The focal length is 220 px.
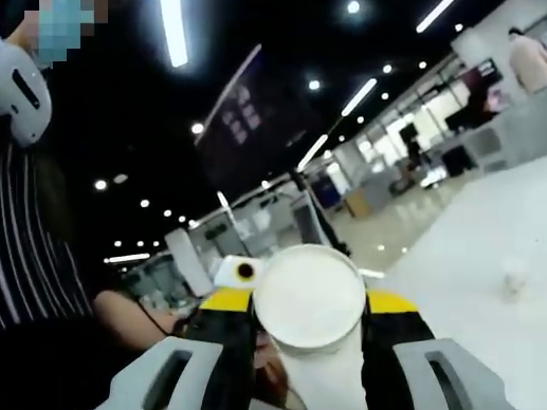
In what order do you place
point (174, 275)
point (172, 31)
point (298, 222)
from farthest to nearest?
point (174, 275) → point (172, 31) → point (298, 222)

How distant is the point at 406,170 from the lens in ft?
15.358

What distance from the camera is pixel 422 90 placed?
13.573ft

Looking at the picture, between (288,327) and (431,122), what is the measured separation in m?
5.949

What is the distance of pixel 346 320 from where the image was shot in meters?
0.085

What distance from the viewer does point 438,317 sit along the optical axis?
0.337 m

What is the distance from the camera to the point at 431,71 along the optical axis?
12.499ft

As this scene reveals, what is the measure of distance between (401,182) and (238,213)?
4367 mm

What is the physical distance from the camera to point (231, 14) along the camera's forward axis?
158.6 centimetres

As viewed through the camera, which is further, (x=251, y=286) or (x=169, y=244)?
(x=169, y=244)

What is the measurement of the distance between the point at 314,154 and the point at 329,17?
3.879 metres

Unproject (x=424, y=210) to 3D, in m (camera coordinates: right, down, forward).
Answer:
(2.682, 0.138, 3.365)

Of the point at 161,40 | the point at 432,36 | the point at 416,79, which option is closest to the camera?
the point at 161,40

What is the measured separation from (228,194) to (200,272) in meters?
5.954

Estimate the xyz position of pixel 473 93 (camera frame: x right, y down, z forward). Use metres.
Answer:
(2.320, -1.324, 1.608)

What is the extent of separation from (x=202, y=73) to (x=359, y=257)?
3.559m

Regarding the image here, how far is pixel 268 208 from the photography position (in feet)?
20.303

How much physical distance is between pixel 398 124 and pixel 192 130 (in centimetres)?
470.2

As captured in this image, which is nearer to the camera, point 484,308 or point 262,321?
point 262,321

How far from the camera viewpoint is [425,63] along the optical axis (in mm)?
3502

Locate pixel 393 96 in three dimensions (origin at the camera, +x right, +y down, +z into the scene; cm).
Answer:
(297.6, -277.8, 465.0)

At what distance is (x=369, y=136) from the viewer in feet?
16.726
